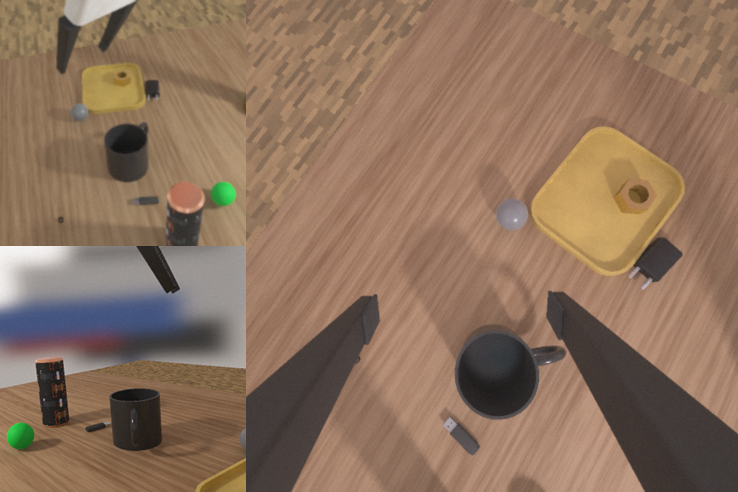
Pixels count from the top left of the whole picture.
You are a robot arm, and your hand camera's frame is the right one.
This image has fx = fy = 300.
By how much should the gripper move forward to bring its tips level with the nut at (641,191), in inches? Looks like 9.8 in.
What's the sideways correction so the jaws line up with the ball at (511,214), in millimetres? Something like 60 mm to the right.
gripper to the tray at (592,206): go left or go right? I'd say right.
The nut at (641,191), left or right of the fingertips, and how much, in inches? 9.0 in to the right.
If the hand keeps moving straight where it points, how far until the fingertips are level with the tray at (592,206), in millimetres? Approximately 253 mm.
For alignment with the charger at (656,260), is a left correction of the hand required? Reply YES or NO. NO
